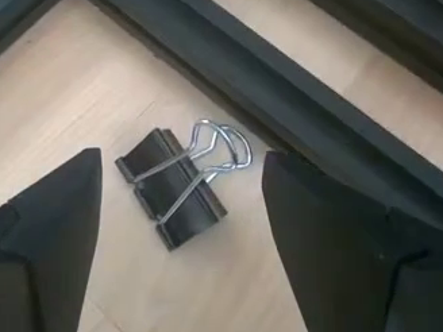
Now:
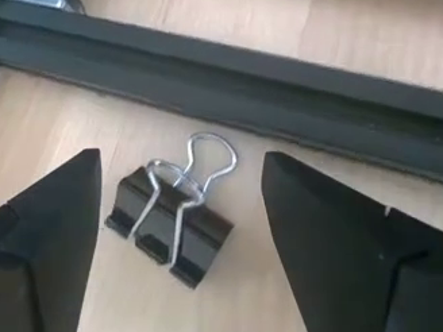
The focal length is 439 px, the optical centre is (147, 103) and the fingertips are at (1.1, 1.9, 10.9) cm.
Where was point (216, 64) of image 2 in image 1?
[279, 71]
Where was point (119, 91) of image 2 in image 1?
[183, 55]
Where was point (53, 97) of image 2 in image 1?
[113, 37]
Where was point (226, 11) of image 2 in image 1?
[293, 41]
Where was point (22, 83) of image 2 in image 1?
[88, 12]
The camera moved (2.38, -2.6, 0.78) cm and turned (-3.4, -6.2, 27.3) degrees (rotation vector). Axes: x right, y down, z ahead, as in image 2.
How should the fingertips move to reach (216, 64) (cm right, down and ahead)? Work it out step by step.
In image 1: (279, 71)
Lens distortion: small
Corrected for the turn = (279, 71) rotated by (3.4, 6.2, -27.3) degrees = (295, -27)
Parallax in y = -27 - 64 = -91 px
Pixels from centre = -27 - 103 = -130 px
Depth = (focal length * move down - pixels from centre * move ahead) / parallax = (439 * (-2.6) - (-130) * 0.78) / (-91) = (-1141.4 - (-101.4)) / (-91) = -1040 / (-91) = 11.4 cm
Right of the camera = (x - centre x) * depth / focal length = (216 - 147) * 11.4 / 439 = 1.8 cm
Down from the camera = (y - centre y) * depth / focal length = (64 - 103) * 11.4 / 439 = -1.0 cm
From the fingertips = (right, down, depth) - fingertips = (1.8, -1.0, 11.4) - (1.1, 1.9, 10.9) = (0.7, -2.9, 0.5) cm
Is that point where the fingertips would close? no
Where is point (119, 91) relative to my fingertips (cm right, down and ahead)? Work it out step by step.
In image 1: (183, 55)
Lens distortion: small
Corrected for the turn = (183, 55) rotated by (3.4, 6.2, -27.3) degrees = (197, 6)
Parallax in y = 6 - 91 = -85 px
Pixels from centre = 6 - 103 = -97 px
Depth = (focal length * move down - pixels from centre * move ahead) / parallax = (439 * (-2.6) - (-97) * 0.78) / (-85) = (-1141.4 - (-75.66)) / (-85) = -1065.74 / (-85) = 12.5 cm
Right of the camera = (x - centre x) * depth / focal length = (119 - 147) * 12.5 / 439 = -0.8 cm
Down from the camera = (y - centre y) * depth / focal length = (91 - 103) * 12.5 / 439 = -0.3 cm
From the fingertips = (right, down, depth) - fingertips = (-0.8, -0.3, 12.5) - (1.1, 1.9, 10.9) = (-1.9, -2.2, 1.6) cm
Is that point where the fingertips would close? no
